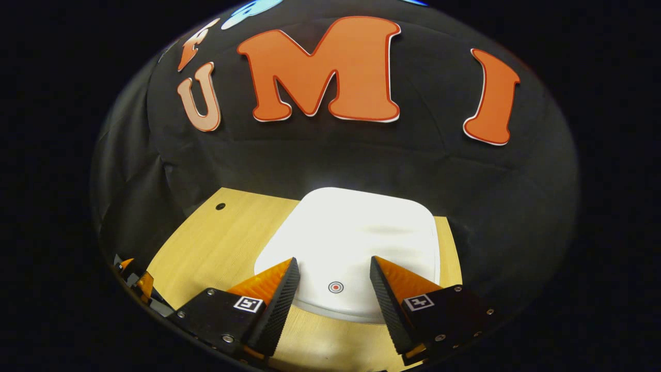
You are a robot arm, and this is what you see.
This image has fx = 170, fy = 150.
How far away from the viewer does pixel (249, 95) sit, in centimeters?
29.5cm
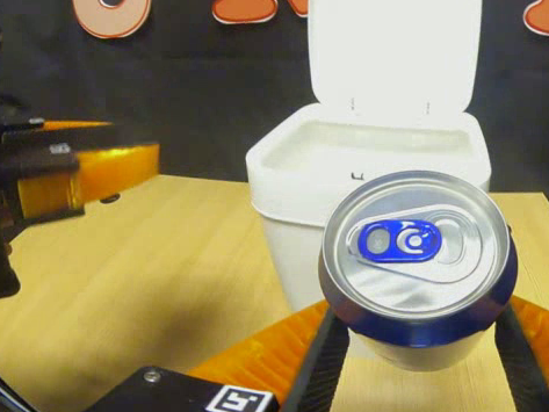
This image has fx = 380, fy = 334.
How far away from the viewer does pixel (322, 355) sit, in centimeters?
11.5cm
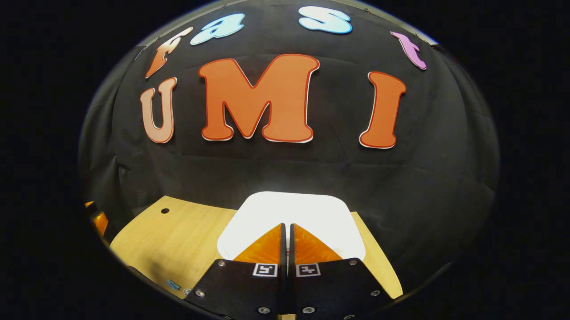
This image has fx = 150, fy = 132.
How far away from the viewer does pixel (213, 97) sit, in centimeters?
32.2cm
